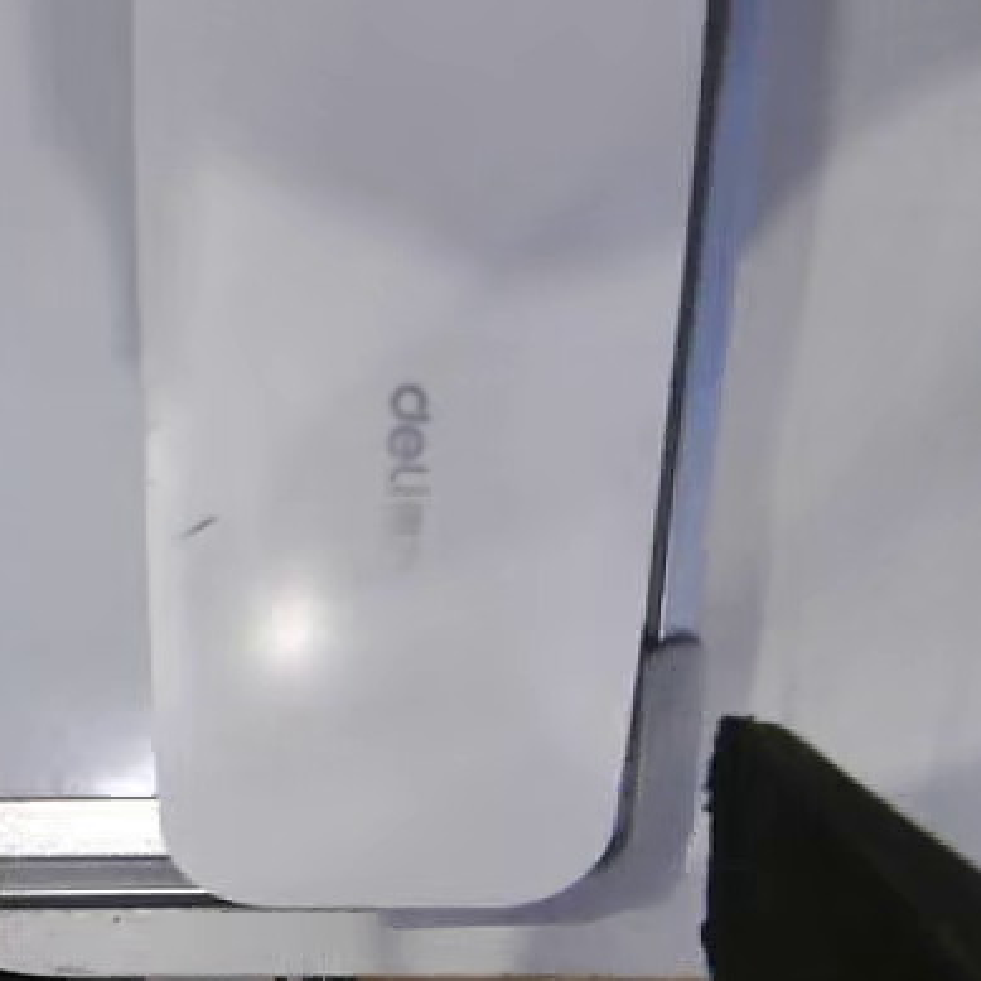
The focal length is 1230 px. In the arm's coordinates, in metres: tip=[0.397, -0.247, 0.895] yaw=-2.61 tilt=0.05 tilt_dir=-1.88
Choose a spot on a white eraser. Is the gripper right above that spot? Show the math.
White eraser: at (417, 440)
Where the gripper would land: (331, 647)
Offset right in the picture ≈ 0.010 m
Offset up in the picture ≈ 0.027 m
Picture right, in the arm's axes = (cos(yaw), sin(yaw)) = (cos(-2.61), sin(-2.61)) = (-0.862, -0.507)
Picture up, in the arm's axes = (-sin(yaw), cos(yaw)) = (0.507, -0.862)
Move = offset right × picture right + offset up × picture up = 0.010 × (-0.862, -0.507) + 0.027 × (0.507, -0.862) = (0.005, -0.028) m
Goal = tip + move = (0.397, -0.247) + (0.005, -0.028) = (0.402, -0.275) m
Length of the move = √(0.005² + (-0.028)²) = 0.028 m
Lined up (within 0.02 m)? 0.028 ≥ 0.02, so no
